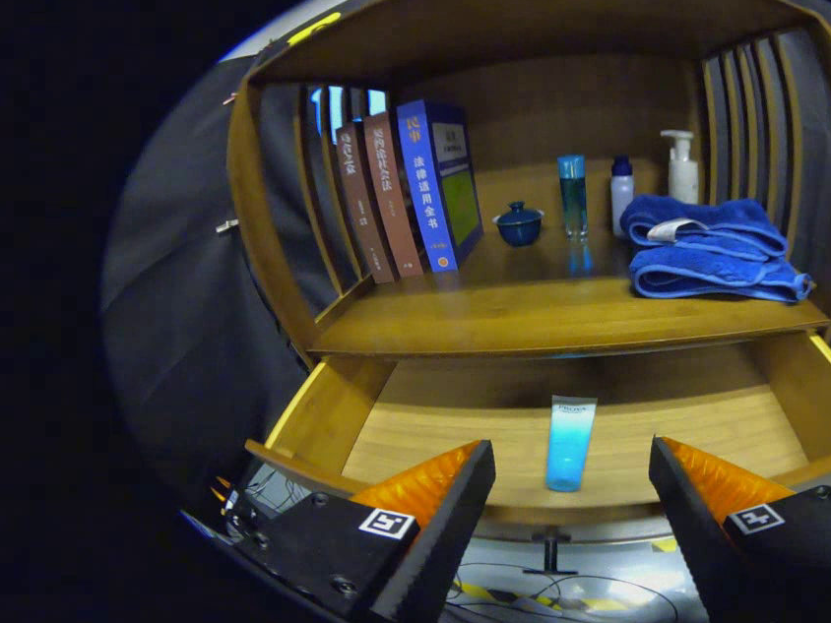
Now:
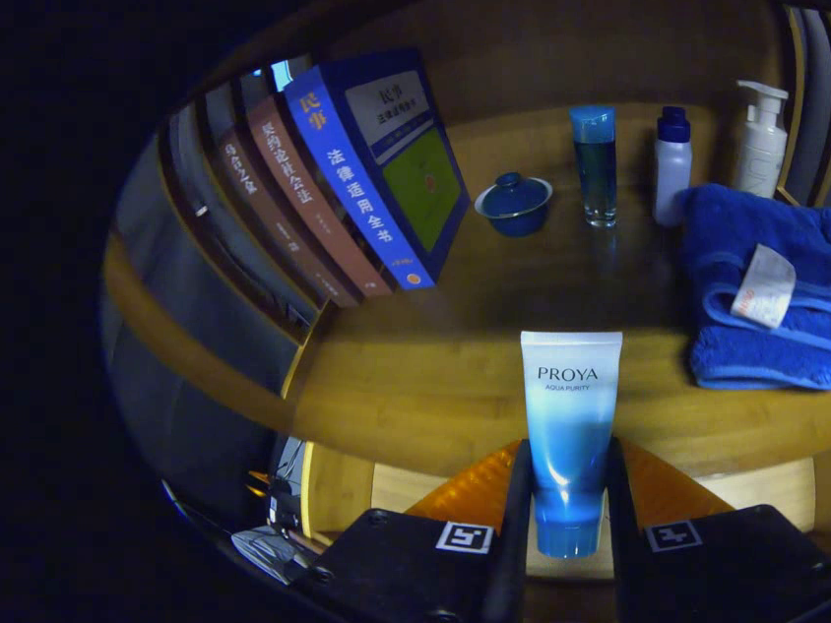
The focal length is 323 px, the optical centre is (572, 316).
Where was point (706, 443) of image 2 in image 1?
[646, 322]
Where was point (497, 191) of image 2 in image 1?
[507, 213]
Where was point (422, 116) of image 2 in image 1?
[463, 159]
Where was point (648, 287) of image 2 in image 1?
[606, 262]
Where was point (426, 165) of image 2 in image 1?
[462, 191]
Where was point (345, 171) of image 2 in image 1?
[421, 172]
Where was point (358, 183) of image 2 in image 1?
[428, 182]
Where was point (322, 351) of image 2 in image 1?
[356, 304]
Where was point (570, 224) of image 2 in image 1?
[556, 243]
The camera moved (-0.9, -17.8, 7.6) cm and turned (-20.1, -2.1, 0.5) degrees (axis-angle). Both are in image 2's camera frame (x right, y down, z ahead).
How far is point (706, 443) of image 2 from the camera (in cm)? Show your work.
In image 1: (646, 322)
Lens distortion: too large to triangulate
Depth by eye ≈ 17.6 cm
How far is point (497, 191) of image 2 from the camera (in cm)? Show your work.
In image 1: (507, 213)
Lens distortion: too large to triangulate
Depth by eye ≈ 28.2 cm
